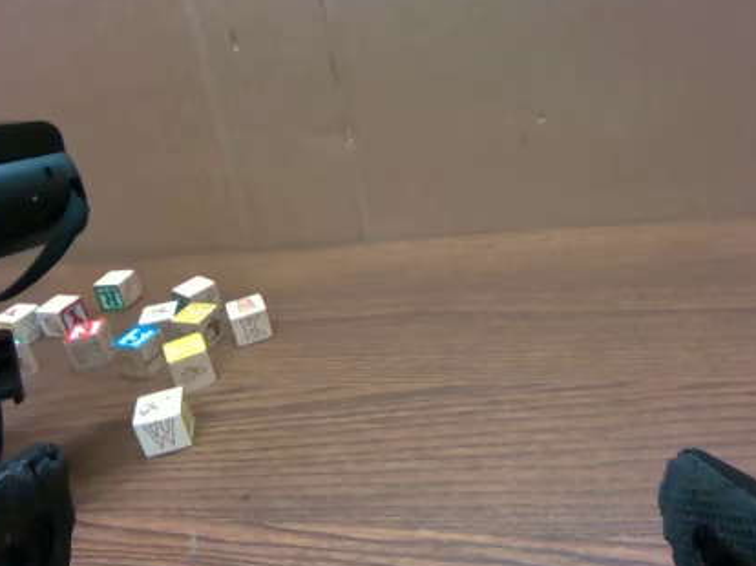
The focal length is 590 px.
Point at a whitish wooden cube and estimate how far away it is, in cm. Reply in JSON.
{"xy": [163, 419], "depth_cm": 37.9}
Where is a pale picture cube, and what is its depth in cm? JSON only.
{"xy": [119, 287], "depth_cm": 58.7}
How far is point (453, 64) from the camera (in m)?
0.565
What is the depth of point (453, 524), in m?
0.305
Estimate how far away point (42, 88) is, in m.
0.665
